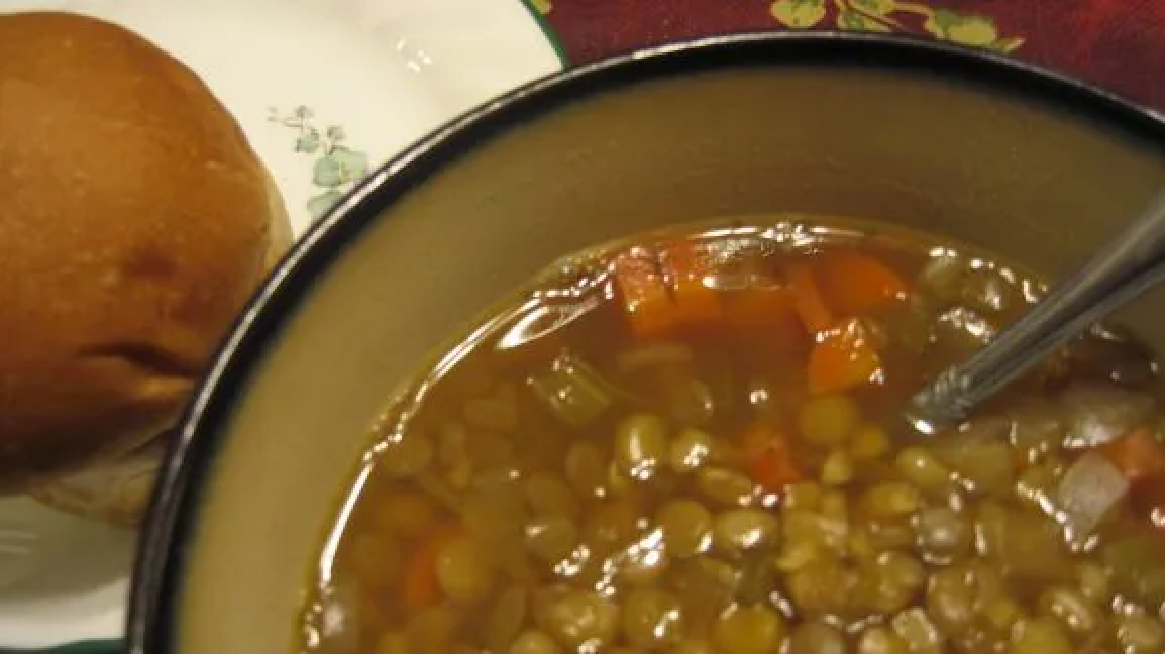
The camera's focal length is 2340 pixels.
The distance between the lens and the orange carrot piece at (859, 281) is 31.5 cm.
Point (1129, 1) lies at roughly 37.2 cm from the camera.
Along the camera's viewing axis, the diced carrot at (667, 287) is 31.5 cm out.
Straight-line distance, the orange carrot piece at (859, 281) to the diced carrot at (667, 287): 2.6 cm.
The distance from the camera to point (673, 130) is 30.2 cm.
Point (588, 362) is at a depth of 31.1 cm.
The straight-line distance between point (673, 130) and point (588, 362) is 3.3 cm.
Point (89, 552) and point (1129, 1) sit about 18.2 cm from each other.
